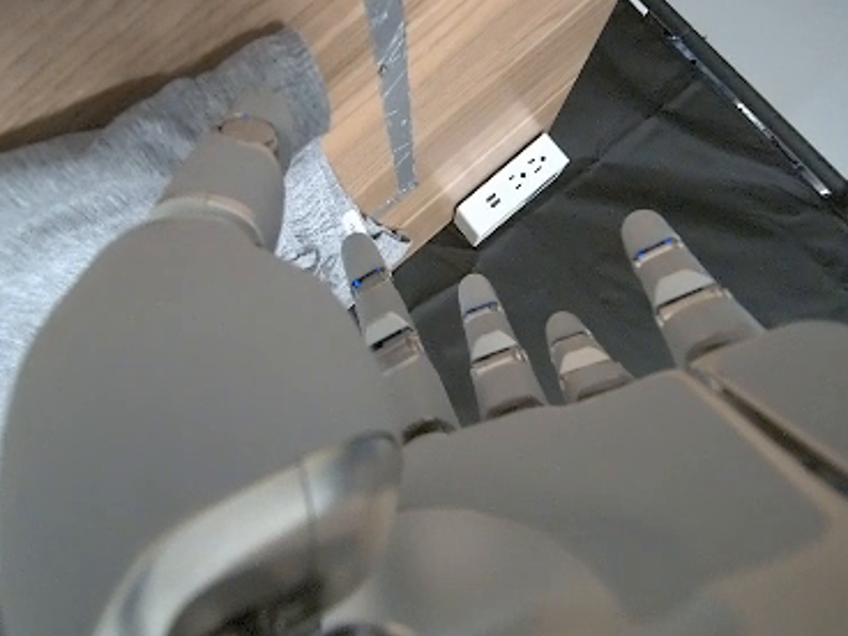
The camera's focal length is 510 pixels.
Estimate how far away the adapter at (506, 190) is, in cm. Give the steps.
Physical size ≈ 15.1 cm
Edges: (461, 231), (558, 146)
Apparent size = √((558 − 461)² + (231 − 146)²) = 129 px
Depth = focal length × physical size / apparent size = 510 × 15.1 / 129 = 59.7 cm
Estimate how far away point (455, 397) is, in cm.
67.4
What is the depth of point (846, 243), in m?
0.60
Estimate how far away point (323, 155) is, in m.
0.27
